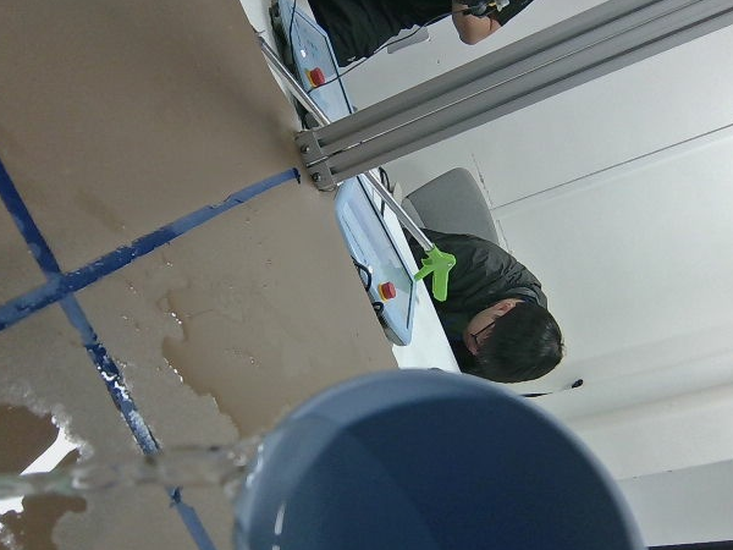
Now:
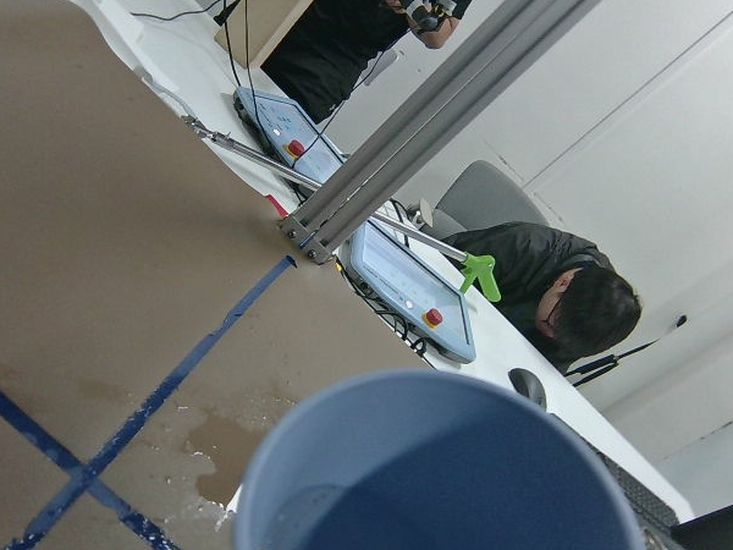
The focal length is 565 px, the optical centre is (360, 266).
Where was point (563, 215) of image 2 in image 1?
[514, 250]
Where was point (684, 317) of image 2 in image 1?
[581, 381]
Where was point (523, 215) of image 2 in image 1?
[482, 235]
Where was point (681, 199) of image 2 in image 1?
[620, 276]
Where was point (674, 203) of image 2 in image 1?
[614, 277]
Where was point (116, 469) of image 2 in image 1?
[92, 294]
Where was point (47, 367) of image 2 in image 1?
[52, 160]
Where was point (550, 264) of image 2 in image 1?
[496, 287]
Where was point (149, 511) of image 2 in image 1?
[113, 349]
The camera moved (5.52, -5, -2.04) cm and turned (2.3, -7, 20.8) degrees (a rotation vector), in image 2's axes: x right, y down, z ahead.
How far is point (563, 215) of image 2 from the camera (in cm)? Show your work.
Same point in image 1: (514, 250)
Lens distortion: small
With the camera's turn undone = (514, 250) rotated by (-2.3, 7, -20.8) degrees = (577, 204)
Shift in x = 577 - 563 = 14 px
Pixels from centre = 577 - 360 = 217 px
Depth = (focal length * move right - pixels from centre * move ahead) / shift = (565 * 5.52 - 217 * (-2.04)) / 14 = (3118.8 - (-442.68)) / 14 = 3561.48 / 14 = 254.4 cm
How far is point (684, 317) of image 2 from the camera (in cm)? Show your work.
Same point in image 1: (581, 381)
Lens distortion: small
With the camera's turn undone = (581, 381) rotated by (-2.3, 7, -20.8) degrees = (699, 307)
Shift in x = 699 - 684 = 15 px
Pixels from centre = 699 - 360 = 339 px
Depth = (focal length * move right - pixels from centre * move ahead) / shift = (565 * 5.52 - 339 * (-2.04)) / 15 = (3118.8 - (-691.56)) / 15 = 3810.36 / 15 = 254.0 cm
